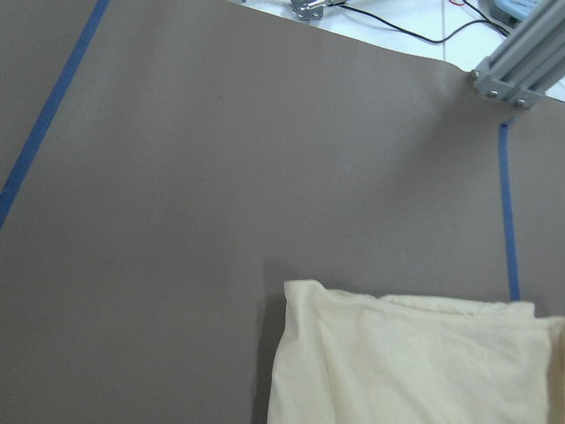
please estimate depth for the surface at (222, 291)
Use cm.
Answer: That's 29.0cm.
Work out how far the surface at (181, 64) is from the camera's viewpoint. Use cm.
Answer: Depth: 35.7cm.
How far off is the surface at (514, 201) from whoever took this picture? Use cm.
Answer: 38.6cm or so.
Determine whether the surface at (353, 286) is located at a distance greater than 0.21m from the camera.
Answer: yep
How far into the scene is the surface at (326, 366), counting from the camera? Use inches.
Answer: Approximately 11.0in.
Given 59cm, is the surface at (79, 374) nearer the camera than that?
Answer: yep
